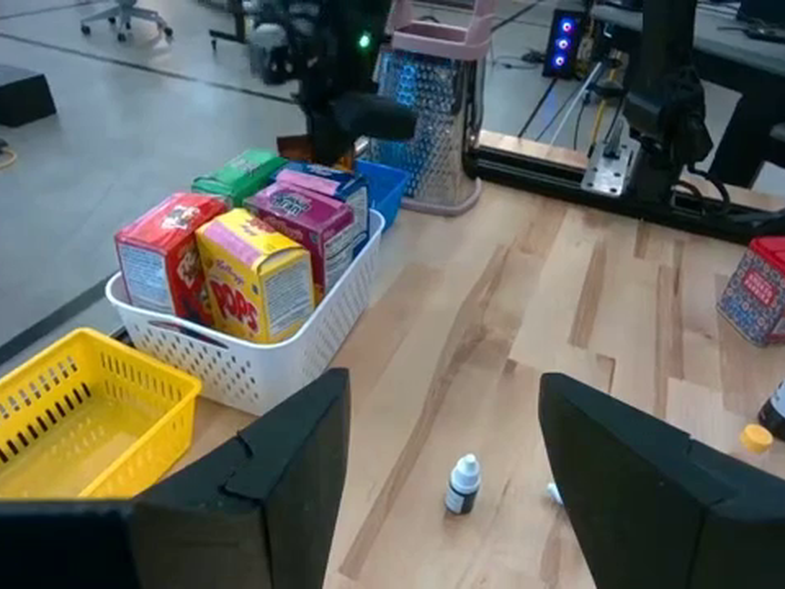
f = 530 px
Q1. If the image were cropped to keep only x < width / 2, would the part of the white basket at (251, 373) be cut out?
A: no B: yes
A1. A

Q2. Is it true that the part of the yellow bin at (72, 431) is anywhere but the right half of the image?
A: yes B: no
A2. A

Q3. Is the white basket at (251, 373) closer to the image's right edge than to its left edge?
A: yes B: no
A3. B

